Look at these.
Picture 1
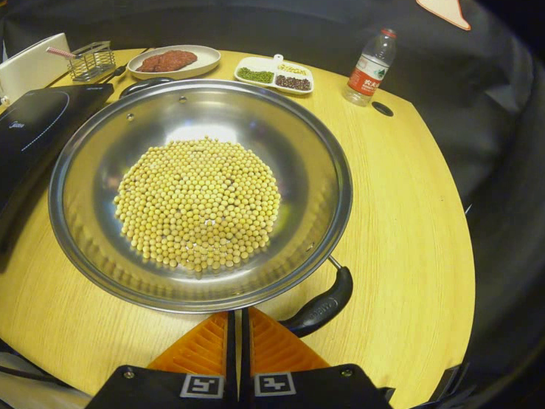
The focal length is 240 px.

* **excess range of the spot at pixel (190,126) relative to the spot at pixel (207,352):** 14.9 cm
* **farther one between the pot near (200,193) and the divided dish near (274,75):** the divided dish
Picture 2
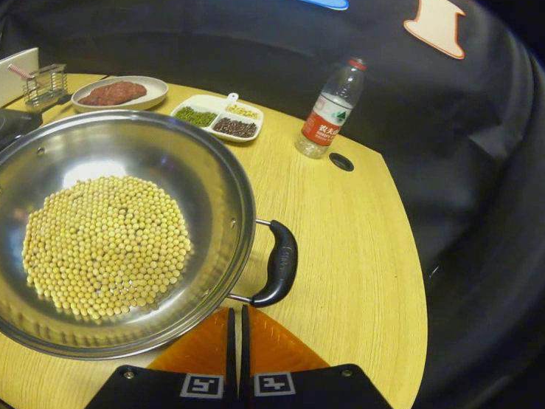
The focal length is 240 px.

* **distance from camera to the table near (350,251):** 28.5 cm
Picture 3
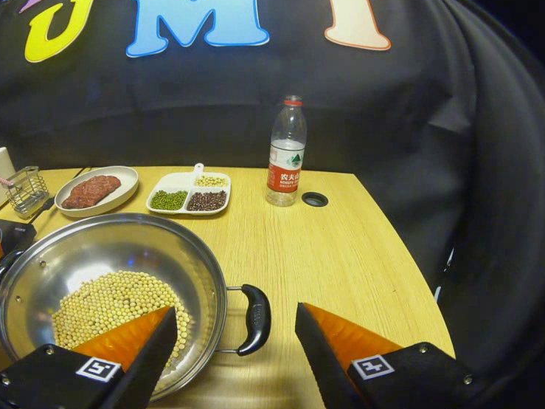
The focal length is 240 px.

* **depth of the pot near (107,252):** 24.9 cm
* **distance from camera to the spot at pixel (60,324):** 15.2 cm
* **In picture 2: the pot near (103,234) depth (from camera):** 16.5 cm
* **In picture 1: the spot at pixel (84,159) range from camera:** 16.3 cm
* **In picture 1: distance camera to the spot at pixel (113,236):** 16.5 cm
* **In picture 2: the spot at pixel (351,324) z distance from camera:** 20.9 cm
